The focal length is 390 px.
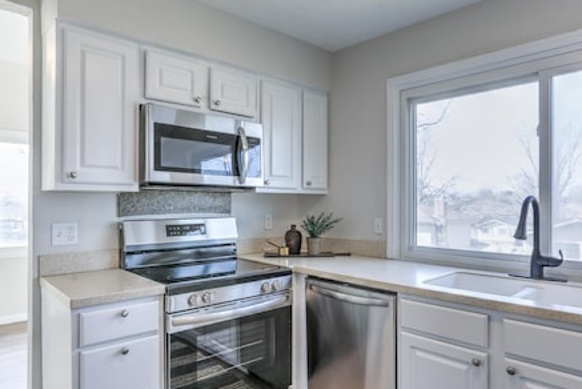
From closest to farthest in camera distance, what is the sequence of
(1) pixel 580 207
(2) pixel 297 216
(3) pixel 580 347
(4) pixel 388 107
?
(3) pixel 580 347
(1) pixel 580 207
(4) pixel 388 107
(2) pixel 297 216

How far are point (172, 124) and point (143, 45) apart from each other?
45cm

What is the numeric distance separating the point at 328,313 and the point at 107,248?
51.4 inches

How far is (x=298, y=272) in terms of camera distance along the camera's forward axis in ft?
7.59

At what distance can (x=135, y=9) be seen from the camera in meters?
2.11

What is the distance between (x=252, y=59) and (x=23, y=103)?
10.5 ft

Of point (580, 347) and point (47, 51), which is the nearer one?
point (580, 347)

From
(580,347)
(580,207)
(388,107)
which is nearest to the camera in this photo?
(580,347)

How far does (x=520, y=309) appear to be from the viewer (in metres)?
1.47

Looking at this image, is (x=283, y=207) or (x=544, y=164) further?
(x=283, y=207)

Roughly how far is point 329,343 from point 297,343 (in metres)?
0.25

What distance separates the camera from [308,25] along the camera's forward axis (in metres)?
2.67

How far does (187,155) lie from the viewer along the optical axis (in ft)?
7.25

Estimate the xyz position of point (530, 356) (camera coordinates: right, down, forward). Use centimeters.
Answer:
(92, 62, 145)

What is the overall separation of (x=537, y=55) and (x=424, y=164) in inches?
35.3

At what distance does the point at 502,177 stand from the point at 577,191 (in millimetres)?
380

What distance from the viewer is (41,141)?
2058 mm

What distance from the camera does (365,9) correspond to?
2426 mm

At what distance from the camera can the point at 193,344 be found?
189 centimetres

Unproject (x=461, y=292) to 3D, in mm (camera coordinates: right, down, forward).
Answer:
(739, 425, 1659)

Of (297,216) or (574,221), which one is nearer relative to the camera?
(574,221)

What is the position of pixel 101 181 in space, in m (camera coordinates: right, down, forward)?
(-0.95, -0.06, 2.00)

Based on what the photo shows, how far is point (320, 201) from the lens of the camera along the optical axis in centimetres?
317
